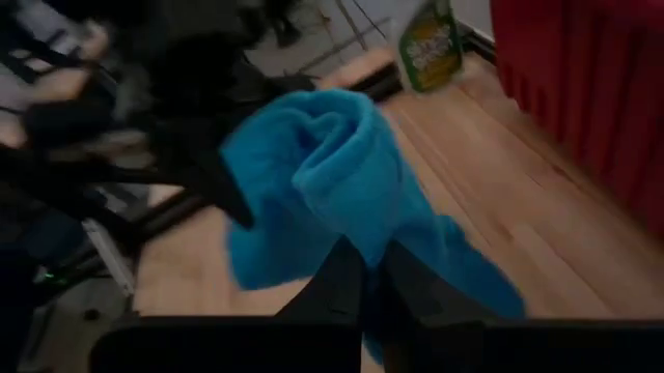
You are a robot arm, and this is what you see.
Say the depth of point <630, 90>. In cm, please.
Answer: 23.7 centimetres
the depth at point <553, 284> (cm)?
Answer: 31.8 centimetres
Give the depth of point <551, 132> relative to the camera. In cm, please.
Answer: 37.3 centimetres
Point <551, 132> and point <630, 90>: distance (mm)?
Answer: 140 millimetres
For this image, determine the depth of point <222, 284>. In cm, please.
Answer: 50.8 centimetres
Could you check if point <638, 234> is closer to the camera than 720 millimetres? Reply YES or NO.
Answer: YES
